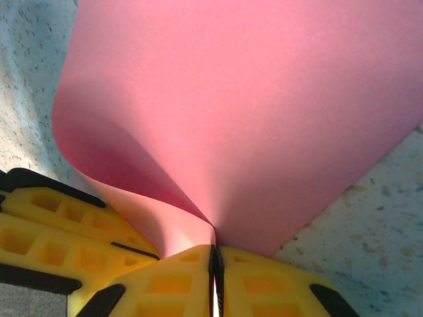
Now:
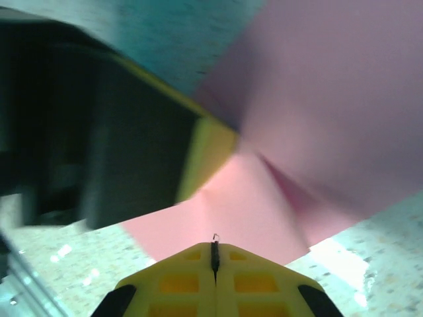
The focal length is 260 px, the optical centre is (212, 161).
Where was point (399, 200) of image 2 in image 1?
[332, 213]
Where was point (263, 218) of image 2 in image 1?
[185, 237]
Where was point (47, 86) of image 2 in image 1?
out of view
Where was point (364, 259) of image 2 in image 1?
hidden
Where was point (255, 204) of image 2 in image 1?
[173, 221]
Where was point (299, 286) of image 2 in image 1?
on the gripper
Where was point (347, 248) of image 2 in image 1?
hidden
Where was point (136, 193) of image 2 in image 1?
out of view
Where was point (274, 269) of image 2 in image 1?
on the gripper
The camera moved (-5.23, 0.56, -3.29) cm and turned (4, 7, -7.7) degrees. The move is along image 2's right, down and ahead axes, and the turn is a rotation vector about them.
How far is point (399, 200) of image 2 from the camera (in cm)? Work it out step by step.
In image 1: (332, 213)
Lens distortion: small
Corrected for the turn = (332, 213) rotated by (-4, -7, 7.7) degrees = (288, 243)
Disparity in x = 288 - 399 = -111 px
Pixels from centre = 288 - 212 = 76 px
Depth = (focal length * move right - pixels from centre * move ahead) / disparity = (260 * (-5.23) - 76 * (-3.29)) / (-111) = (-1359.8 - (-250.04)) / (-111) = -1109.76 / (-111) = 10.0 cm
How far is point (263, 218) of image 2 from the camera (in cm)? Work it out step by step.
In image 1: (185, 237)
Lens distortion: small
Corrected for the turn = (185, 237) rotated by (-4, -7, 7.7) degrees = (140, 252)
Disparity in x = 140 - 263 = -123 px
Pixels from centre = 140 - 212 = -72 px
Depth = (focal length * move right - pixels from centre * move ahead) / disparity = (260 * (-5.23) - (-72) * (-3.29)) / (-123) = (-1359.8 - 236.88) / (-123) = -1596.68 / (-123) = 13.0 cm
